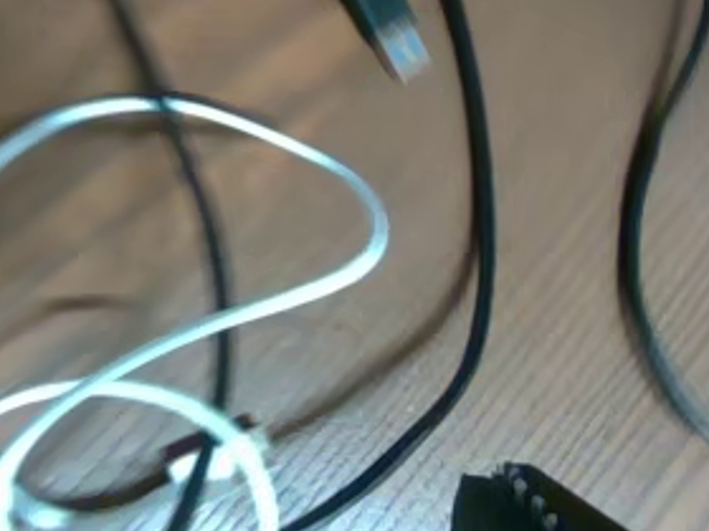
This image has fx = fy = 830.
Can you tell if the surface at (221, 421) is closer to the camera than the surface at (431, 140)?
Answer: yep
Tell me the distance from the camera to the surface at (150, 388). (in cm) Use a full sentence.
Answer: From where the picture was taken, the surface at (150, 388) is about 20.1 cm away.
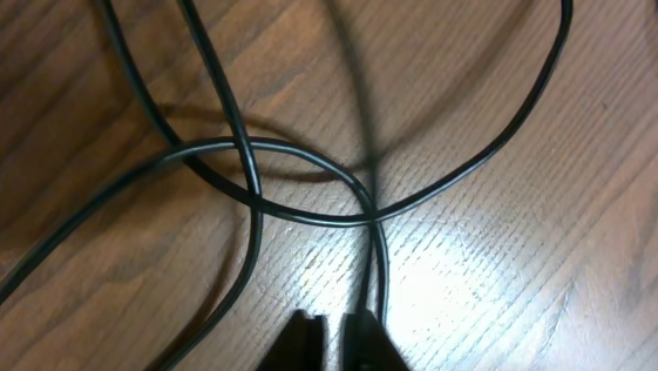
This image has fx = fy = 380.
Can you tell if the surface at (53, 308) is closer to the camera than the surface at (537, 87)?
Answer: yep
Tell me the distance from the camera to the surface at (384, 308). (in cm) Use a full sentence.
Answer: From where the picture was taken, the surface at (384, 308) is about 17.7 cm away.
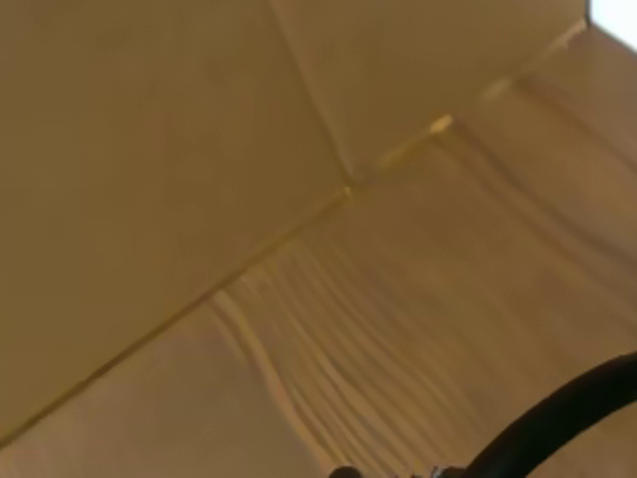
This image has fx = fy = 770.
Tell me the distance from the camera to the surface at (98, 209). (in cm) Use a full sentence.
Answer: From where the picture was taken, the surface at (98, 209) is about 45.2 cm away.
